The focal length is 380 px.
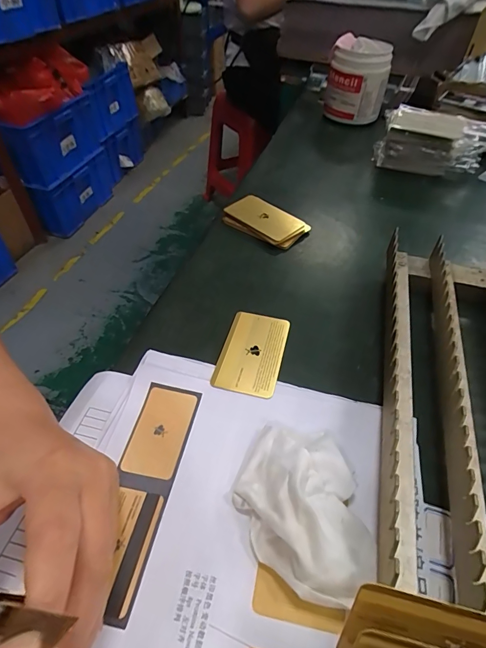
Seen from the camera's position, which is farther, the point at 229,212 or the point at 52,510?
the point at 229,212

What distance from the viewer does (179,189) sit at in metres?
1.939

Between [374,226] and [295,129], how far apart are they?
0.293m

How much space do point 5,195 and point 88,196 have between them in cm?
31.3

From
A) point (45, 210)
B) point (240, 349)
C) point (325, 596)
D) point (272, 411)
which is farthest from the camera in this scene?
point (45, 210)

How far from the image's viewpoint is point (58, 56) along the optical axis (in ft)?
4.825

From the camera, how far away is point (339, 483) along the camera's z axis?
0.232 m

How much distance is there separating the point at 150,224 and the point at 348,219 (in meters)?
1.450

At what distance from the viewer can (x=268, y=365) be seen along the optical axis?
0.307 meters

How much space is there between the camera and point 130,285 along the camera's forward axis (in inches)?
57.91

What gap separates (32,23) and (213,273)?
4.987 feet

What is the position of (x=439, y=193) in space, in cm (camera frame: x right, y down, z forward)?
(26.4, -17.5, 50.3)

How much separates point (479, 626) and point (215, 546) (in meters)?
0.134

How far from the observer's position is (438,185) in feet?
1.697

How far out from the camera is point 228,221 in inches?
17.33

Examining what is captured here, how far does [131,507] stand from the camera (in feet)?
0.774

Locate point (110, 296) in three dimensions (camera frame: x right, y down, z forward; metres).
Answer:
(-0.490, -0.100, 1.413)

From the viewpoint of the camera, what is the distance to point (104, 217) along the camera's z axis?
69.84 inches

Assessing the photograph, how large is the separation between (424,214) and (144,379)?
1.253 ft

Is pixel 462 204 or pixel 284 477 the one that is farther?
pixel 462 204

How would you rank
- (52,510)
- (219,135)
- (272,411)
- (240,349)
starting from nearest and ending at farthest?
(52,510), (272,411), (240,349), (219,135)

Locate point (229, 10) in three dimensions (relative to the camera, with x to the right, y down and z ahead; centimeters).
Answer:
(-4.4, -104.8, 128.1)
